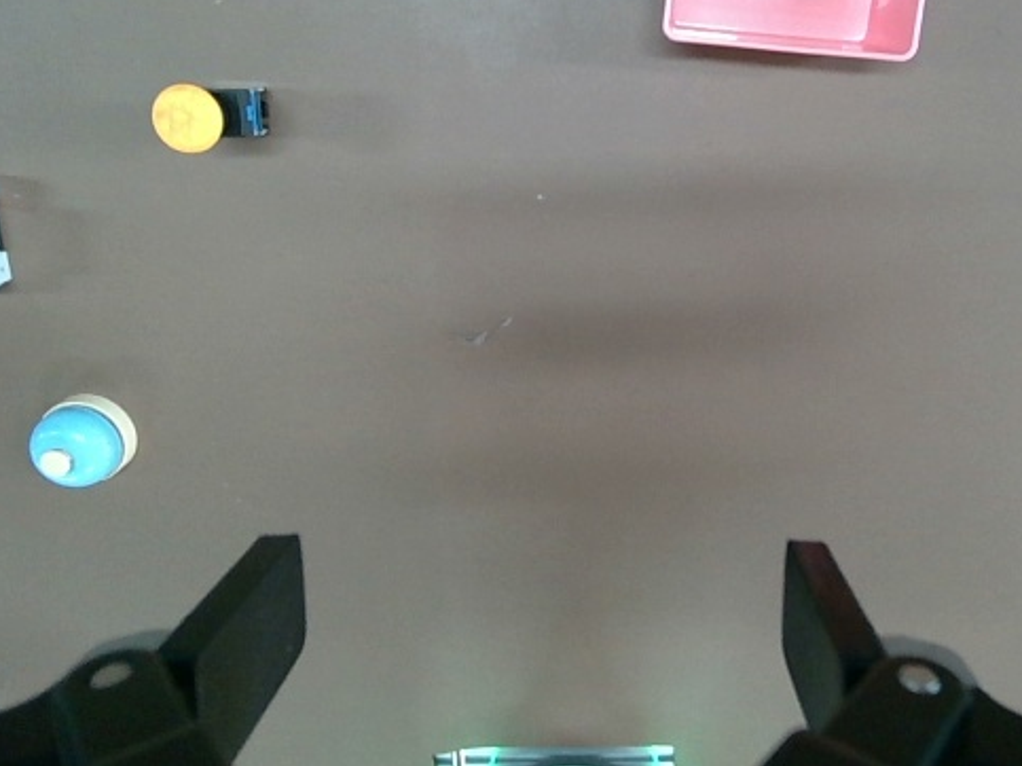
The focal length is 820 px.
Edge to edge, the yellow button spans 3.9cm.
